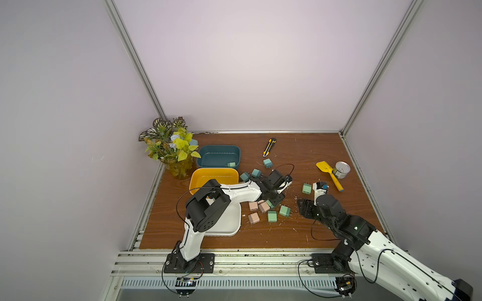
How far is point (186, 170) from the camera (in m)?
1.02
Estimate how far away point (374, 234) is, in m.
0.52
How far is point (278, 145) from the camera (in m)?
1.17
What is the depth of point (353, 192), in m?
0.96
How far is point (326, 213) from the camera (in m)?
0.58
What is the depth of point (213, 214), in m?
0.49
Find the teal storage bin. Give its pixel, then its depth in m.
(209, 156), 1.100 m
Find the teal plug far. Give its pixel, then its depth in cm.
(267, 163), 104.4 cm
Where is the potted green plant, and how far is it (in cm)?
(169, 143), 87.0 cm
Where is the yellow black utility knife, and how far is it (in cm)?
(272, 141), 115.9 cm
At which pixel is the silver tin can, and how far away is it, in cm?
(341, 168), 97.5 cm
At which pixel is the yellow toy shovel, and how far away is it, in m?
(322, 165), 1.048 m
